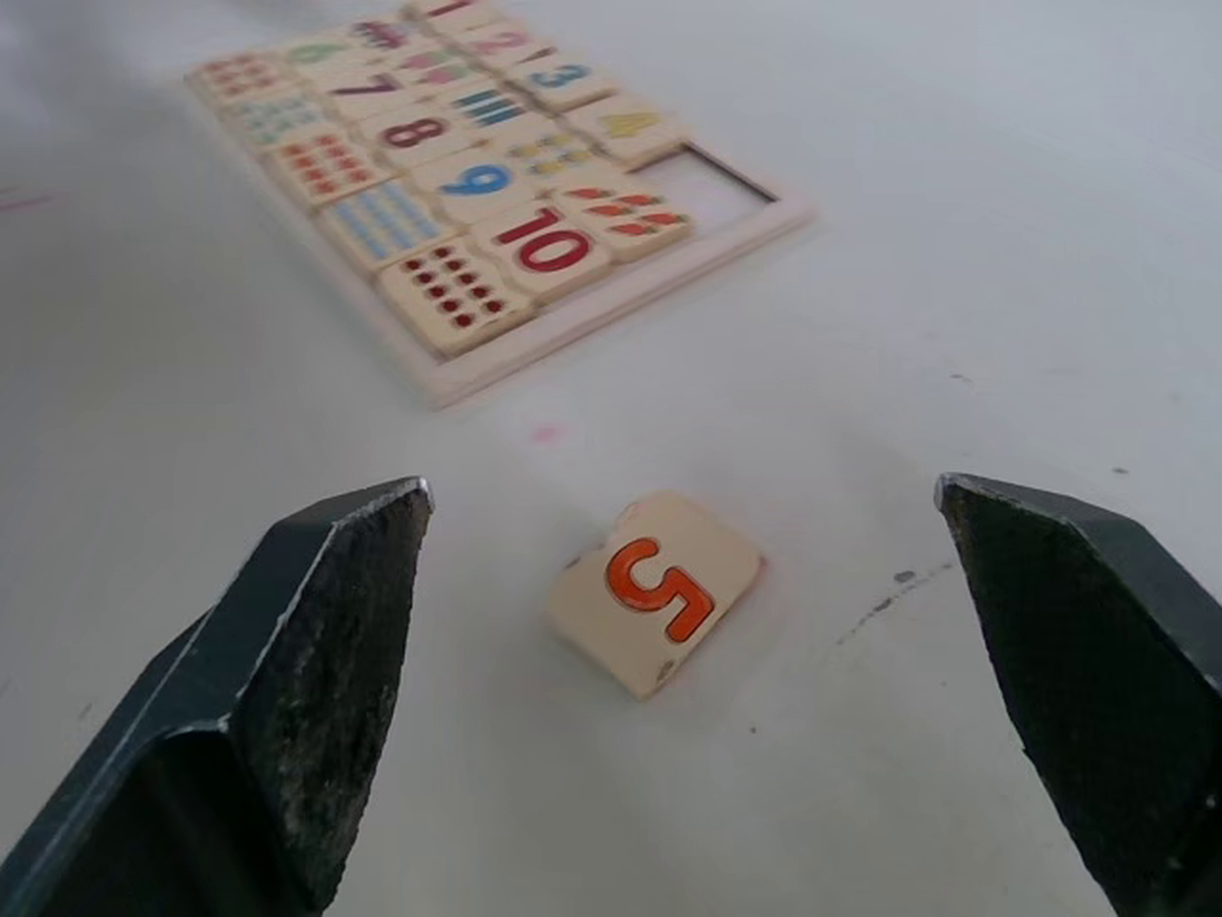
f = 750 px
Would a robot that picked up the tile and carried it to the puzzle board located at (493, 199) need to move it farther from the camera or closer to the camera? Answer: farther
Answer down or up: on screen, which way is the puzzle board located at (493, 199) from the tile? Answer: up
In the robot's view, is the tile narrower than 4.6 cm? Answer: yes
